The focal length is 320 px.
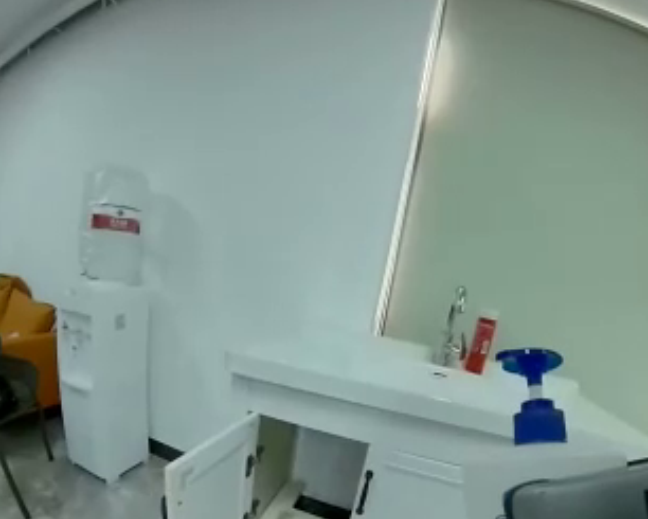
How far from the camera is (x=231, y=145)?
54.93 inches

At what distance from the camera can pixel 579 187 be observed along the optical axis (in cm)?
111.3

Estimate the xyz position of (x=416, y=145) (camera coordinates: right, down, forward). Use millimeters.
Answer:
(339, -453, 1248)

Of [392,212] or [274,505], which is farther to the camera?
[392,212]

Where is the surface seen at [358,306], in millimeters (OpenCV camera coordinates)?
(123, 162, 1134)

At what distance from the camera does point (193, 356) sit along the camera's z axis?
1300 millimetres

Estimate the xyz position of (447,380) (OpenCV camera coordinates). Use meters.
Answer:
(0.318, 0.296, 0.735)

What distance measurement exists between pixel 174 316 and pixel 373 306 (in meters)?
0.86

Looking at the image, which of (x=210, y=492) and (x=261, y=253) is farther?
(x=261, y=253)

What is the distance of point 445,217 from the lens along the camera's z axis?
4.069 feet

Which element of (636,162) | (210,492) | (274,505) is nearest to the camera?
(210,492)

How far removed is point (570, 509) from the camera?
0.256 feet

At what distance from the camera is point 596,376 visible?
3.139 feet

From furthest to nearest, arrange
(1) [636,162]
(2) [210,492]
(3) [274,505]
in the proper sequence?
(1) [636,162]
(3) [274,505]
(2) [210,492]

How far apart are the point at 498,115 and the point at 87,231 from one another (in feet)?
5.55

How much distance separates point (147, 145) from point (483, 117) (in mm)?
1494

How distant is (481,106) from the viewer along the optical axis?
50.22 inches

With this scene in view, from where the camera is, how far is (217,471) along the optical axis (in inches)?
20.80

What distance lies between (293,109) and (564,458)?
1.44 m

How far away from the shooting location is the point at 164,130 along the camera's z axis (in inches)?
60.03

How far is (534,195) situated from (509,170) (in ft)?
0.46

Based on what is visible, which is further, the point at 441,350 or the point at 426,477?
the point at 441,350

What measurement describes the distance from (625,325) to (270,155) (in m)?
1.58
